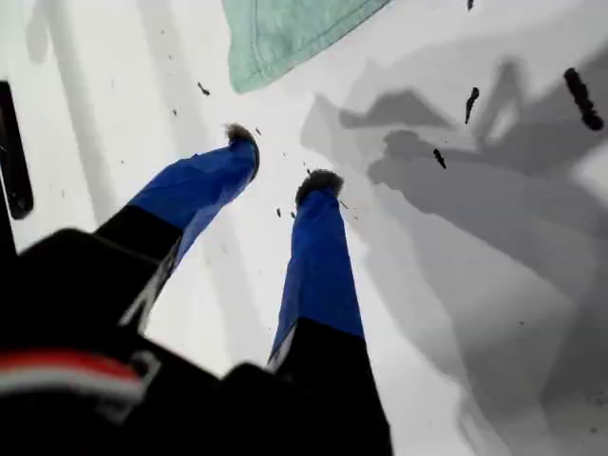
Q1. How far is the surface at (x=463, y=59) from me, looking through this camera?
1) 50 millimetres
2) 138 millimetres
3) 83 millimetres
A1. 2

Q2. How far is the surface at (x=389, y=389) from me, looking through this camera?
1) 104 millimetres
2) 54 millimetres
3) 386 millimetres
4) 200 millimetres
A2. 4

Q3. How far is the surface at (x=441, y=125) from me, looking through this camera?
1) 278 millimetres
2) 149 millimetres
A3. 2

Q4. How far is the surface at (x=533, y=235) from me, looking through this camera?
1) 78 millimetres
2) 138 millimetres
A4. 2

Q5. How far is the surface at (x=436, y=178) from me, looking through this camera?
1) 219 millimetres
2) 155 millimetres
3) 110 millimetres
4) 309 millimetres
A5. 2

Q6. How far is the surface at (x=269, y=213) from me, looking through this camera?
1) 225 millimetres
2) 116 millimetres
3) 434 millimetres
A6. 1

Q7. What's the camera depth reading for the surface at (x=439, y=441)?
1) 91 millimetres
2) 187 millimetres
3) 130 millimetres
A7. 2

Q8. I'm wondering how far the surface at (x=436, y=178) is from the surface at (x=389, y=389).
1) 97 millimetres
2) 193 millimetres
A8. 1

